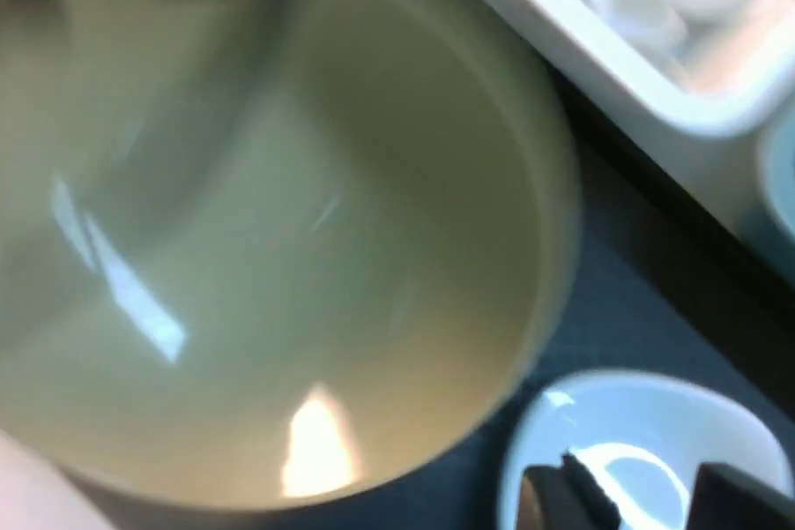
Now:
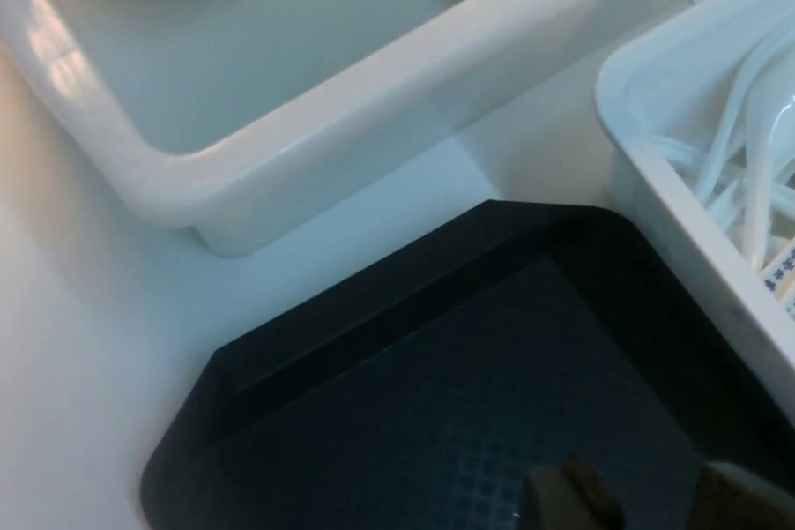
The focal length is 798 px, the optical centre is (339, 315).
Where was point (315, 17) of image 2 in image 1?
out of view
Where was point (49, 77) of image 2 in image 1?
out of view
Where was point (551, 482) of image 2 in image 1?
on the gripper
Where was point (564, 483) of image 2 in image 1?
on the gripper
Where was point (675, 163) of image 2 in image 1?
out of view
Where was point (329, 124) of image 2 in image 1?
out of view
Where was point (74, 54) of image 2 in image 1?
out of view
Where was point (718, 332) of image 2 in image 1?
[517, 40]
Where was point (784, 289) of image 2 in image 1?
out of view
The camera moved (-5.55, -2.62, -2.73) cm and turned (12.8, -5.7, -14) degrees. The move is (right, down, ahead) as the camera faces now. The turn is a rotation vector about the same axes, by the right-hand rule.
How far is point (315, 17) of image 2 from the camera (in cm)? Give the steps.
Match in image 1: out of view, so can't triangulate
Depth ~ 50.9 cm
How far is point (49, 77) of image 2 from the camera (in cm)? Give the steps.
Match in image 1: out of view, so can't triangulate
Depth ~ 32.7 cm
